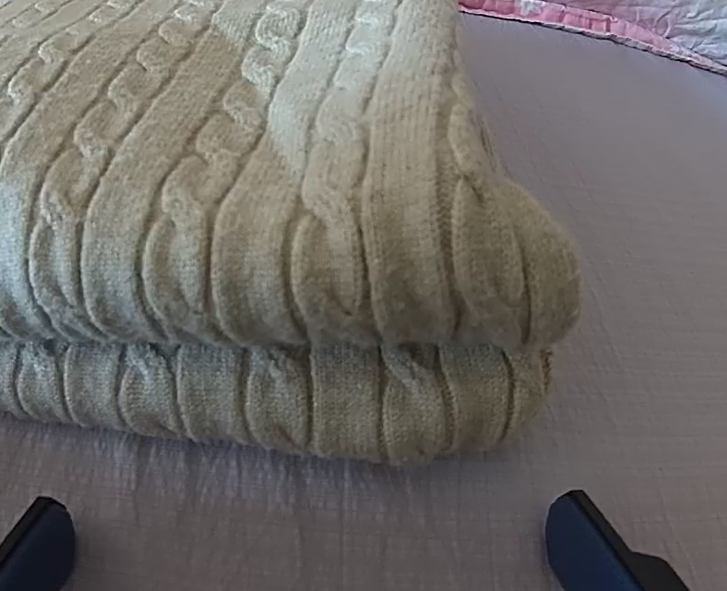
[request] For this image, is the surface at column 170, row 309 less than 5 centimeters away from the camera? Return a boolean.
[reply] false
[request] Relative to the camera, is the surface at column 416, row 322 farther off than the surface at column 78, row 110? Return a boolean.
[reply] false
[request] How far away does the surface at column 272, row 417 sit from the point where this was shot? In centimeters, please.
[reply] 11
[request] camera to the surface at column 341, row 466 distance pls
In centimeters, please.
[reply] 12
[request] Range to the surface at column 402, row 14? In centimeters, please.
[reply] 14
